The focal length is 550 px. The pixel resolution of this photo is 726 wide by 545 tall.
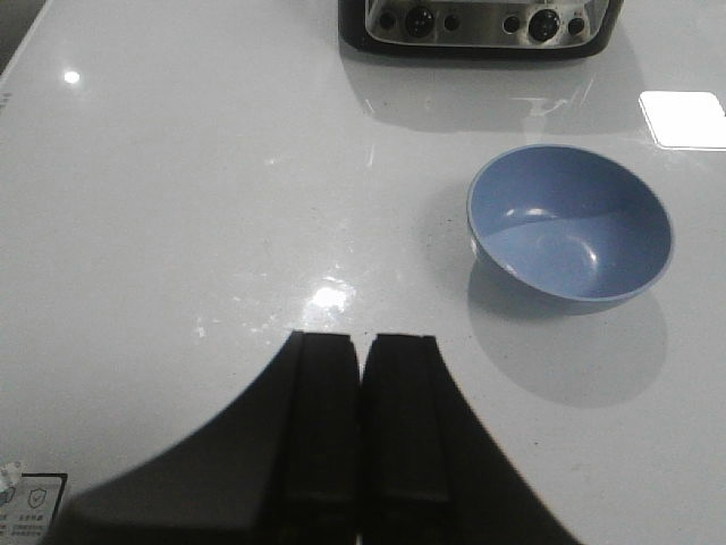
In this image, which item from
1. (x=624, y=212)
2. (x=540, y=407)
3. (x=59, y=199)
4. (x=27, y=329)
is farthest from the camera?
(x=59, y=199)

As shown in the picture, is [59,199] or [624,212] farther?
[59,199]

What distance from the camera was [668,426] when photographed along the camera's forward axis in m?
0.349

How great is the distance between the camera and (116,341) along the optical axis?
0.380m

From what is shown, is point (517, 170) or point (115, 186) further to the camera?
point (115, 186)

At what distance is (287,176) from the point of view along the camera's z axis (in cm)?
47.2

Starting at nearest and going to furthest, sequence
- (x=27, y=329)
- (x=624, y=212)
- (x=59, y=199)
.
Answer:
(x=27, y=329), (x=624, y=212), (x=59, y=199)

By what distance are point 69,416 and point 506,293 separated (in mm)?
301

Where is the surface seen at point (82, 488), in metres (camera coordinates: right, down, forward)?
(-0.163, 0.139, 0.324)

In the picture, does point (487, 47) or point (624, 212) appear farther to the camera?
point (487, 47)

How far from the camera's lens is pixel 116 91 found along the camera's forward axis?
0.535 m

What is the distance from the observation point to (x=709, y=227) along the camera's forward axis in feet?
1.460

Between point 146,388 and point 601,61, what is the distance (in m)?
0.518

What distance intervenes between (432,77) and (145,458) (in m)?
0.417

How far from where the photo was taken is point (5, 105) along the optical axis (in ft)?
1.714

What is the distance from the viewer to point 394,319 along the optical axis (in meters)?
0.391

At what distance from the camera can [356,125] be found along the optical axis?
511 millimetres

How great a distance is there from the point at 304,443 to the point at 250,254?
0.352m

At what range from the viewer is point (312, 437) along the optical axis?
8.2 cm

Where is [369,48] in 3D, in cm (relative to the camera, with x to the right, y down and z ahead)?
(0.5, -19.7, 55.2)

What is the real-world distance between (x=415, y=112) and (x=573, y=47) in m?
0.165

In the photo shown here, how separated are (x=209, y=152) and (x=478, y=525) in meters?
0.463

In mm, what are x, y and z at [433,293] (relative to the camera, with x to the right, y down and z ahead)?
(51, 34, 405)
